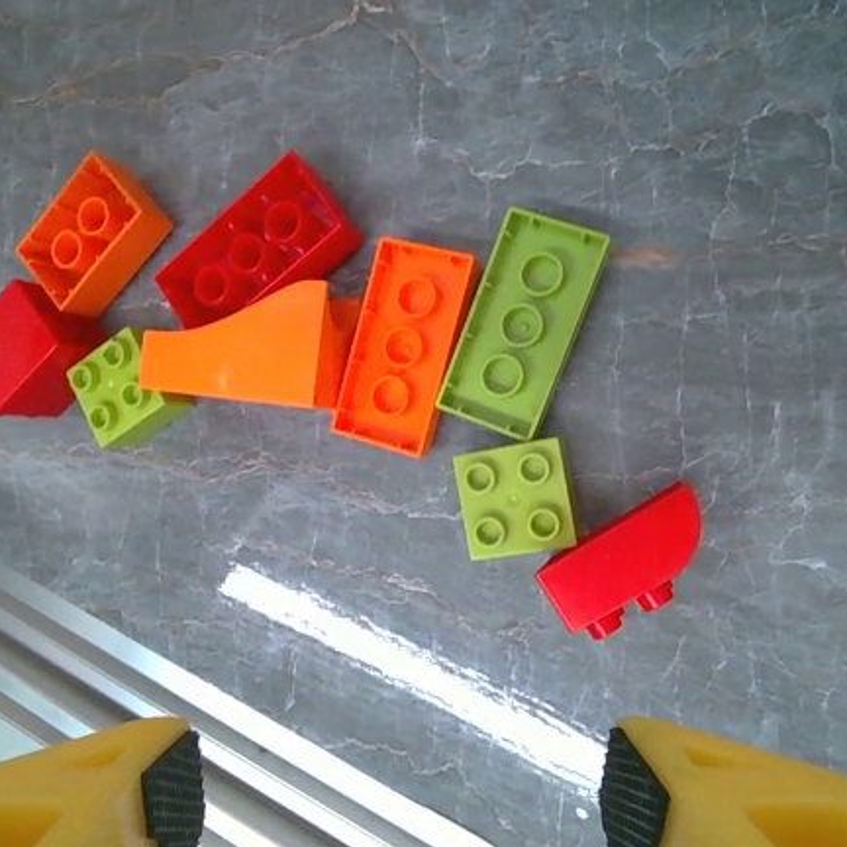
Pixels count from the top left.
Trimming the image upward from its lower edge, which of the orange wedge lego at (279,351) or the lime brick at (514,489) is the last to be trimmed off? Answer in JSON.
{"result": "the orange wedge lego"}
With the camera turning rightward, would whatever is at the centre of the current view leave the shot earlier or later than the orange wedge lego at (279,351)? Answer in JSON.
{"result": "later"}
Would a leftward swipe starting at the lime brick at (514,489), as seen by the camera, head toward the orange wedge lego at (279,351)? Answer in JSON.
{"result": "yes"}
